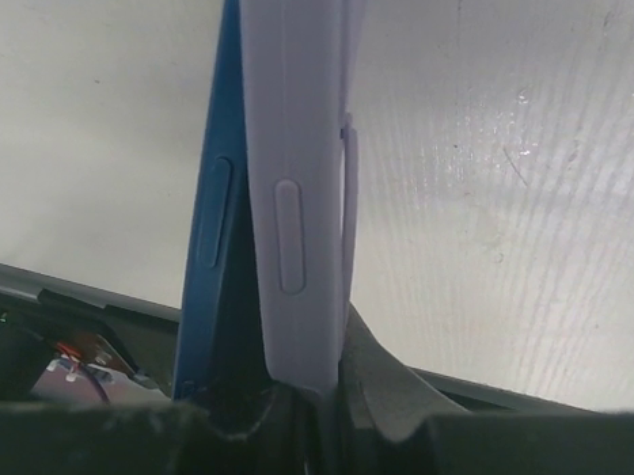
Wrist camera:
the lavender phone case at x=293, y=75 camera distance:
0.062 metres
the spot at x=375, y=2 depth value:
0.135 metres
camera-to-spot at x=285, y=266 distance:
0.073 metres
